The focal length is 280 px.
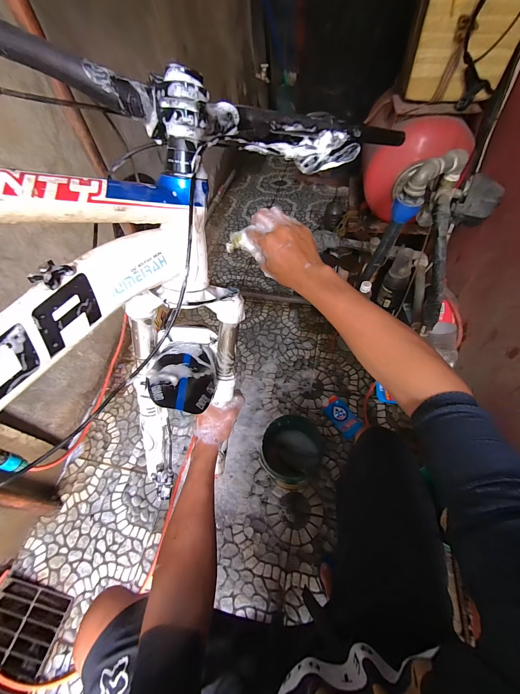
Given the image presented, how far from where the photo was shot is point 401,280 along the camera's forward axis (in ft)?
3.387

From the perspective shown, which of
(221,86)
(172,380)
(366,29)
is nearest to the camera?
(172,380)

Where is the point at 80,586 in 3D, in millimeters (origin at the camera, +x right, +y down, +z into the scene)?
(-477, 637, 738)

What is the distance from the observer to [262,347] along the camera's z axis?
3.740ft

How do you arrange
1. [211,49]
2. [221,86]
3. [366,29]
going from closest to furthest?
[366,29] < [211,49] < [221,86]

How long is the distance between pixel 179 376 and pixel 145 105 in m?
0.300

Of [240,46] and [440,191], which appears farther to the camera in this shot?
[240,46]

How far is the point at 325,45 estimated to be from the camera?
1.244m

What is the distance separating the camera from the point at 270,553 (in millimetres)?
745

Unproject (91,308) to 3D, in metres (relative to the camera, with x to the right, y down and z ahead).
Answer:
(-0.155, -0.036, 0.255)

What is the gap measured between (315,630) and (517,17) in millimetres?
1320

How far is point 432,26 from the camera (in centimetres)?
67.8

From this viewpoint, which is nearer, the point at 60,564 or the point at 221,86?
the point at 60,564

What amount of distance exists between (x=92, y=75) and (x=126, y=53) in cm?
112.6

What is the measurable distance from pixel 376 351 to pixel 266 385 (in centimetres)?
69.9

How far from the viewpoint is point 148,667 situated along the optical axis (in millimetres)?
296

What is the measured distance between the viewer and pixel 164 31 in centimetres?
110.0

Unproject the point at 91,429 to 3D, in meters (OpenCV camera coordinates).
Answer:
(-0.601, 0.294, 0.986)

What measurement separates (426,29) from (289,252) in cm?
80.3

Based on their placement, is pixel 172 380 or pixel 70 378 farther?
pixel 70 378

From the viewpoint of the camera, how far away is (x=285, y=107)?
6.689 feet

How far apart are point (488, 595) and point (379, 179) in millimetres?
1040

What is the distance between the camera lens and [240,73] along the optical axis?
1.884 meters
